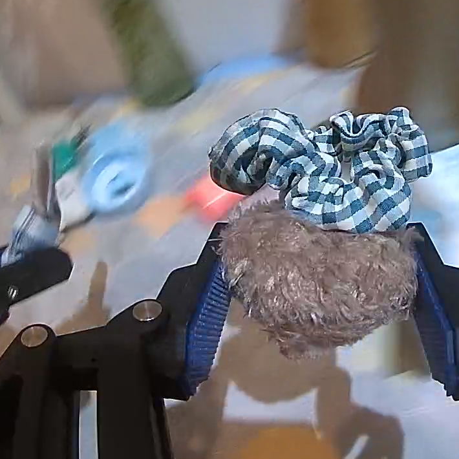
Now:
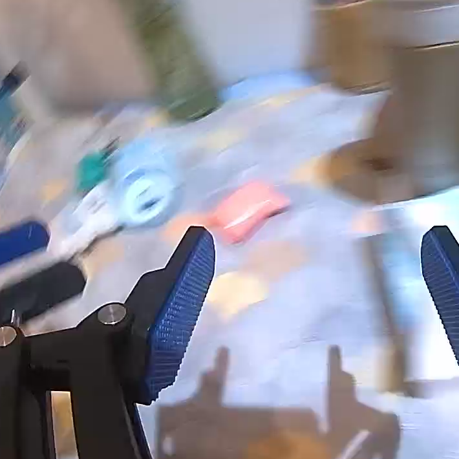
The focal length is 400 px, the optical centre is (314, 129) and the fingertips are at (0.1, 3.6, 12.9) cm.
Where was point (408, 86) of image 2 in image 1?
[397, 36]
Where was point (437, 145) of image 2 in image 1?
[431, 100]
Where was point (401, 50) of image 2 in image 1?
out of view
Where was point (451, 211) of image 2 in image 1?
[449, 167]
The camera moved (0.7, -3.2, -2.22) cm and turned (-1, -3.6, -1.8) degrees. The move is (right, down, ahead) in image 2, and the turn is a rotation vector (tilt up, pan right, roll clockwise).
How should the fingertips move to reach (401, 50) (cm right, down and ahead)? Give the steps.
Same point in image 1: out of view, so can't triangulate
Estimated depth ≈ 22.4 cm
Right of the camera ≈ 5.0 cm
Down from the camera ≈ -4.6 cm
Offset = (right, down, depth) - fingertips = (5.0, -4.6, 22.4) - (0.1, 3.6, 12.9) = (4.9, -8.2, 9.5) cm
Between the fingers? no
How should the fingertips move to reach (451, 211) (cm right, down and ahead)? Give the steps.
Same point in image 1: (449, 167)
Lens distortion: too large to triangulate
Estimated depth ≈ 25.4 cm
Right of the camera ≈ 9.2 cm
Down from the camera ≈ 5.6 cm
Offset = (right, down, depth) - fingertips = (9.2, 5.6, 25.4) - (0.1, 3.6, 12.9) = (9.1, 2.0, 12.5) cm
Between the fingers? no
